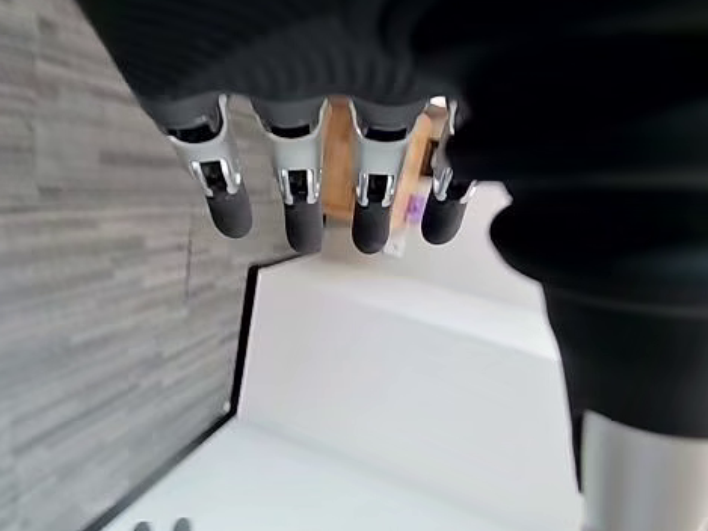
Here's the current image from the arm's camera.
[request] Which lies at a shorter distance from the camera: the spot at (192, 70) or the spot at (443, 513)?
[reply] The spot at (192, 70) is in front.
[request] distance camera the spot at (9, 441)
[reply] 767 millimetres from the camera.
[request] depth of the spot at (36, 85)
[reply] Looks like 705 millimetres.
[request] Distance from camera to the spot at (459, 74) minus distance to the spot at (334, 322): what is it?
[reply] Something like -1233 millimetres.
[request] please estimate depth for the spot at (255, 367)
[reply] The depth is 1382 millimetres.
